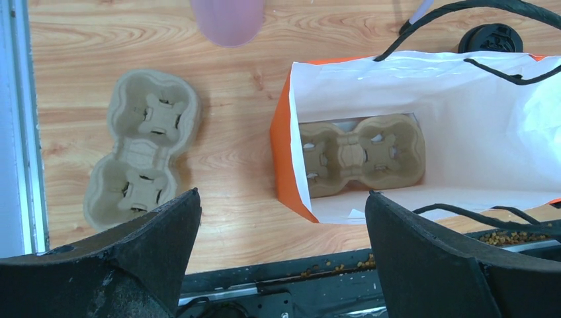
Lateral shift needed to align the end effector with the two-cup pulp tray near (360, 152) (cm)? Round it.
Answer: Right 11 centimetres
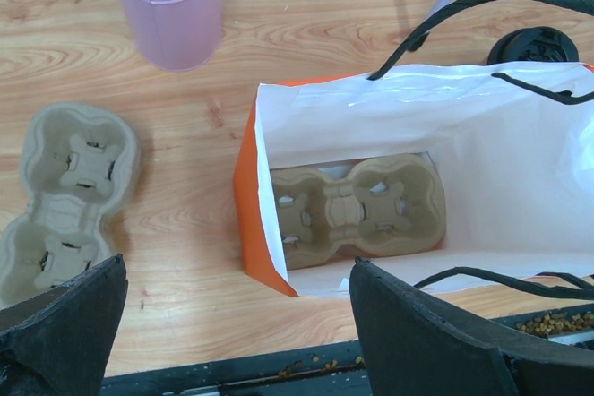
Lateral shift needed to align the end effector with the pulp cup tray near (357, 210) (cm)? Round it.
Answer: Right 12 centimetres
